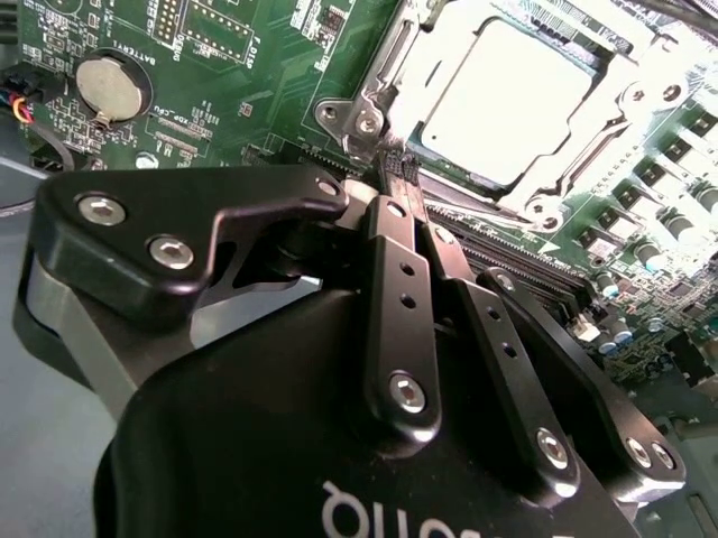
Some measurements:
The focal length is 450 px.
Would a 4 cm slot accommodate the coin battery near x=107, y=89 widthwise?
Yep.

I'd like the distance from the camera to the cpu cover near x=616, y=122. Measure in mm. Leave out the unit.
144

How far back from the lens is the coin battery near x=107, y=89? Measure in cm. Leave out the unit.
13.9

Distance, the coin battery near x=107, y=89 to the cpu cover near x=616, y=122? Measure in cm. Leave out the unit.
16.4

